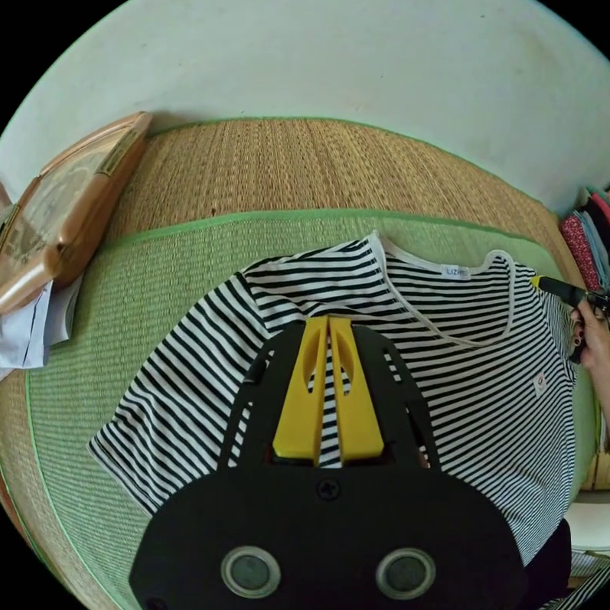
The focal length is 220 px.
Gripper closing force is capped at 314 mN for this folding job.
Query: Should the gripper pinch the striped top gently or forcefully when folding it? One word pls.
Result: Gently
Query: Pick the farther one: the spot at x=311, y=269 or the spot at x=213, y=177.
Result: The spot at x=213, y=177.
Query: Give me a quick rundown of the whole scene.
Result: A short-sleeved black and white striped top is spread out on a green woven mat, with a tan woven mat and a pale wall behind it. A black gripper with yellow fingers is in front of the camera, and a hand at the right holds another yellow-tipped tool near the sleeve. There's a shiny brown case-like object with papers on the left and a stack of folded fabric on the right.
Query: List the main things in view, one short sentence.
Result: I can see a striped top, woven mats, a black and yellow gripper, a hand with a yellow-tipped tool, a shiny brown case-like object, some papers and folded fabrics.
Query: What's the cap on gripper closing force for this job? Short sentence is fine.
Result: The closing force is capped at 314 mN.
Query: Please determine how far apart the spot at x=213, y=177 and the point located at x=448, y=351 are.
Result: 0.417 metres.
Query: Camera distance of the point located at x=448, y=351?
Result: 0.232 metres.
